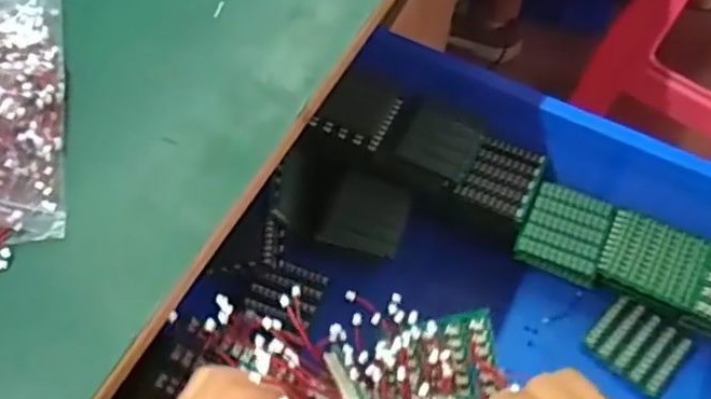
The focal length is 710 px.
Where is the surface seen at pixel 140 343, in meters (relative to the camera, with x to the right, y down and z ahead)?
(-0.110, 0.074, 0.360)

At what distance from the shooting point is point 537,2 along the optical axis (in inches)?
54.14

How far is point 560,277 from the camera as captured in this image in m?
0.759

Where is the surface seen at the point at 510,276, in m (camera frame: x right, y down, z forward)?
(0.166, 0.083, 0.768)

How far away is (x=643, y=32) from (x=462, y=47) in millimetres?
322

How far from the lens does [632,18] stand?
1166 millimetres

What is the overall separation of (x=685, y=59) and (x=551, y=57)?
0.370 m

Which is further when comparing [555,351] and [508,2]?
[508,2]

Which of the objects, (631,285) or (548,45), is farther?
(548,45)

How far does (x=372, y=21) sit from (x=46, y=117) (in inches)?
8.47

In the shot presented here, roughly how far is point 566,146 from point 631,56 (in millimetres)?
515

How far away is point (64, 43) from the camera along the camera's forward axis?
1.446ft

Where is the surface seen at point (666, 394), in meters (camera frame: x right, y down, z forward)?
(0.306, 0.192, 0.714)

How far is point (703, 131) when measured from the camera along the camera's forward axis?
3.831ft

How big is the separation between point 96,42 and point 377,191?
38.2 cm

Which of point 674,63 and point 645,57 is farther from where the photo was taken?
point 674,63

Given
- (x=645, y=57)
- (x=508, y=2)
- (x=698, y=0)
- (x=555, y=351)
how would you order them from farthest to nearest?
(x=698, y=0) > (x=508, y=2) > (x=645, y=57) > (x=555, y=351)

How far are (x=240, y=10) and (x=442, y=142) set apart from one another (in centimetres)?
34.1

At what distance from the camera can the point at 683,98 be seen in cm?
116.9

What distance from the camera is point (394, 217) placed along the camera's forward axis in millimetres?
760

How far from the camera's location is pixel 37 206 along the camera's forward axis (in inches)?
15.21

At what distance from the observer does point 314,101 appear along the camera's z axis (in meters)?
0.438

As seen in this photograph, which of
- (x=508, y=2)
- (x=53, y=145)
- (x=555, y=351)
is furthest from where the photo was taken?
(x=508, y=2)
